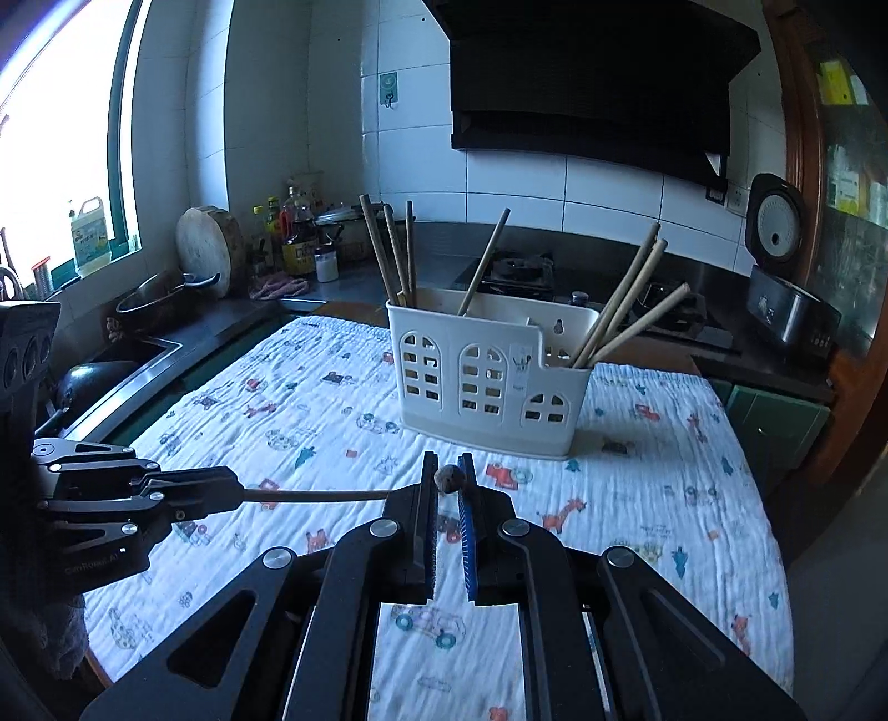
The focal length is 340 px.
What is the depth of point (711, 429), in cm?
35.3
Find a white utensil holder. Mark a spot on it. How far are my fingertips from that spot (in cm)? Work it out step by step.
Where the fingertips would meet: at (445, 472), depth ≈ 12.9 cm
White utensil holder: at (485, 379), depth ≈ 30.7 cm
Forward = object depth - fingertip depth = 30.7 - 12.9 = 17.8 cm
Right of the fingertips ≈ 3.8 cm
Down from the fingertips ≈ -3.5 cm
Total distance = sqrt(forward^2 + right^2 + down^2) = sqrt(17.8^2 + 3.8^2 + (-3.5)^2) = 18.5 cm
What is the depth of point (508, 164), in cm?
94.3
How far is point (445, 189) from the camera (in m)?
1.05
